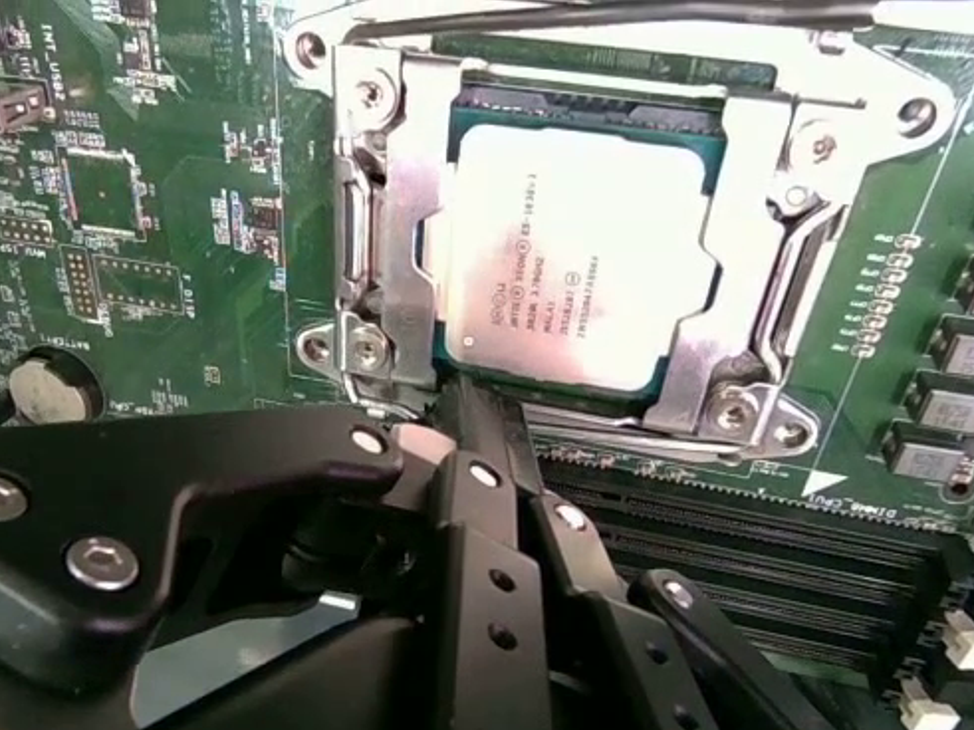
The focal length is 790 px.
nearest pick (the green motherboard, the cpu): The cpu
the cpu real width: 4.4 centimeters
the cpu at [582, 258] to the green motherboard at [129, 197] straight line: 9.1 centimeters
